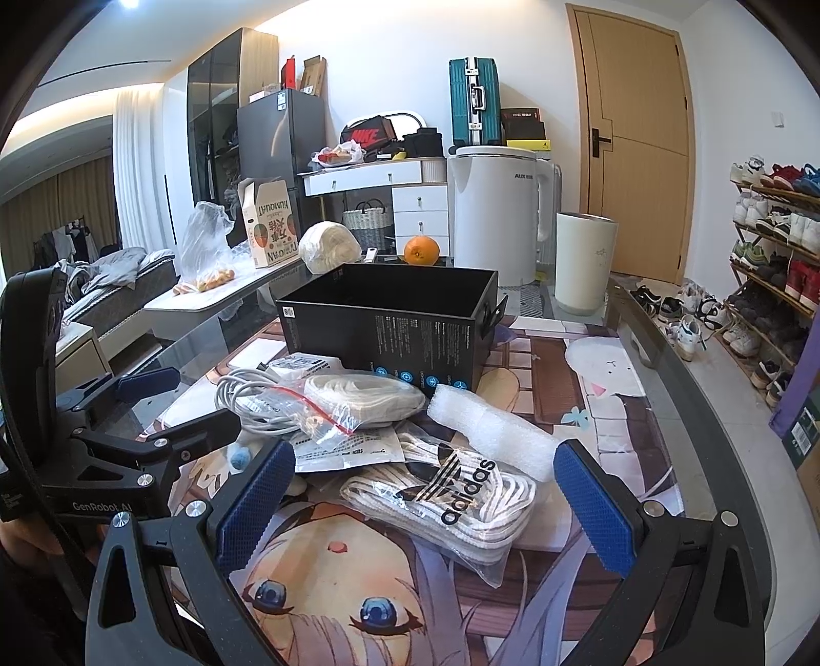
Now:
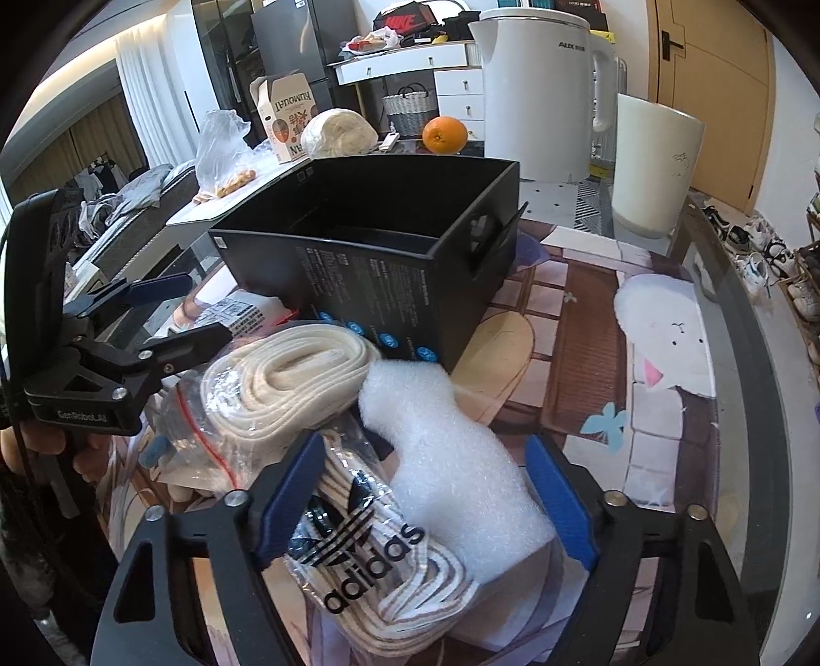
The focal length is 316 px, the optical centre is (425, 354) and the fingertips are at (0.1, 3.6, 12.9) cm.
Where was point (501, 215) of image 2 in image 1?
[490, 307]
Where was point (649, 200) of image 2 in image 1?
[581, 288]
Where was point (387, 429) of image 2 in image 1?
[455, 418]
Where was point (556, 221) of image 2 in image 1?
[516, 313]
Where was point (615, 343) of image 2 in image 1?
[570, 377]
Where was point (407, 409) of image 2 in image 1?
[468, 404]
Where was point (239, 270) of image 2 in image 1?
[298, 337]
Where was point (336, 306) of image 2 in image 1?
[394, 361]
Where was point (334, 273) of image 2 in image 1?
[403, 334]
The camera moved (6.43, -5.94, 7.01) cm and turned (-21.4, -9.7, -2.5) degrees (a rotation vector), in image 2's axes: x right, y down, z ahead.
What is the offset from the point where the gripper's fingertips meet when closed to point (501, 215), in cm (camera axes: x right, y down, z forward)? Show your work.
Same point in image 1: (490, 307)
Lens distortion: small
With the camera's turn undone = (490, 307) rotated by (21.4, 9.7, 2.5) degrees = (568, 170)
Disparity in x = 568 − 501 = 67 px
Pixels from centre = 568 − 425 = 143 px
Depth = (focal length × move right − pixels from centre × move ahead) ÷ disparity = (316 × 6.43 − 143 × 7.01) ÷ 67 = (2031.88 − 1002.43) ÷ 67 = 1029.45 ÷ 67 = 15.4 cm
Right of the camera ≈ 4.1 cm
Down from the camera ≈ -7.5 cm
From the fingertips = (right, down, depth) − fingertips = (4.1, -7.5, 15.4) − (0.1, 3.6, 12.9) = (4.0, -11.1, 2.5) cm
Is that point where the fingertips would close? no
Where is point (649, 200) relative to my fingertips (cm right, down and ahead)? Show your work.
Same point in image 1: (581, 288)
Lens distortion: too large to triangulate
Depth ≈ 19.8 cm
Right of the camera ≈ 19.6 cm
Down from the camera ≈ -13.5 cm
From the fingertips = (right, down, depth) − fingertips = (19.6, -13.5, 19.8) − (0.1, 3.6, 12.9) = (19.5, -17.1, 6.9) cm
Is that point where the fingertips would close? no
